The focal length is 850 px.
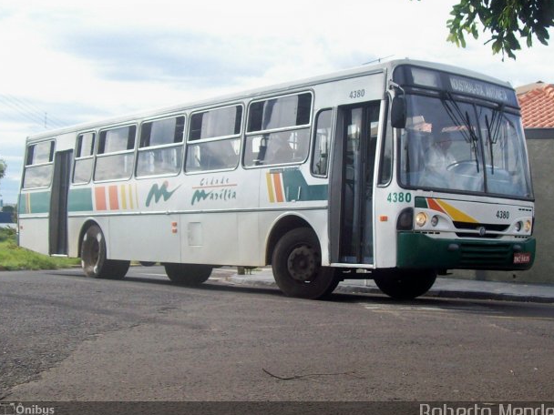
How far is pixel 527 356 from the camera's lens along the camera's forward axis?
712 centimetres

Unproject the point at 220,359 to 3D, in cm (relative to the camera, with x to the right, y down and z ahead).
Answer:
(-45, 122, 684)

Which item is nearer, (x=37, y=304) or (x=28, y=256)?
(x=37, y=304)

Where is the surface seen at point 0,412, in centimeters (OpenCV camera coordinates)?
(-165, 122, 506)

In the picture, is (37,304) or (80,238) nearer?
(37,304)

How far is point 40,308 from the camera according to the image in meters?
9.90

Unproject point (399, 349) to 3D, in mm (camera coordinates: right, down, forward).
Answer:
(1059, 1233, 7334)

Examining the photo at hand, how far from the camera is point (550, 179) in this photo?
17.6m

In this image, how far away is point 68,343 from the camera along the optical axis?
7558 mm

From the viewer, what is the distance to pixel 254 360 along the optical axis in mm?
6764

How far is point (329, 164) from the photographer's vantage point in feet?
38.4

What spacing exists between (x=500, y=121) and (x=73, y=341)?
23.0 ft

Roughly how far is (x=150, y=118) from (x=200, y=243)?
9.90ft

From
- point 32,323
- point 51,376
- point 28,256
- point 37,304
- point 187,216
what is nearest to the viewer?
point 51,376

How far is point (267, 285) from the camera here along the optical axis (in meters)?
17.2

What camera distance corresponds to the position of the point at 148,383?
5.91m

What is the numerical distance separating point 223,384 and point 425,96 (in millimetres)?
6375

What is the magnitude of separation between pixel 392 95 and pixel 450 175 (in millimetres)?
1302

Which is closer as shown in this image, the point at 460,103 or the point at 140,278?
the point at 460,103

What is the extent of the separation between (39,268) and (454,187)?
595 inches

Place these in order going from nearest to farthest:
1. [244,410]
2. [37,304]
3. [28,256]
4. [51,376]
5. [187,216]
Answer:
[244,410], [51,376], [37,304], [187,216], [28,256]

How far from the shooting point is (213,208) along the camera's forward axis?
45.5 feet

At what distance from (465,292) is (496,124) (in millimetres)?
4009
